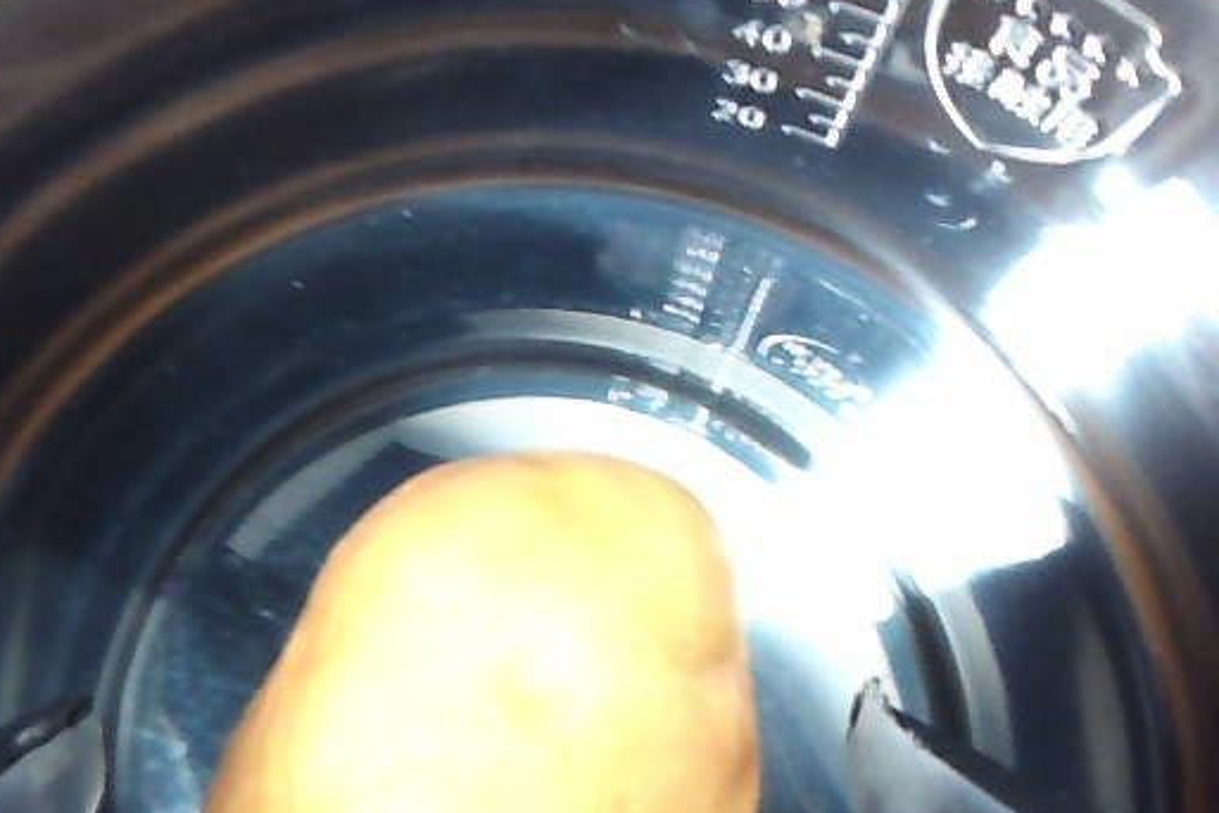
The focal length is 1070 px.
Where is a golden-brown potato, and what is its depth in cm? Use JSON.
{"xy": [483, 754], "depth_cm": 10.0}
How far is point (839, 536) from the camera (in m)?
0.17
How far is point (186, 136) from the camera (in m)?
0.13
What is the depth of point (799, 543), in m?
0.17
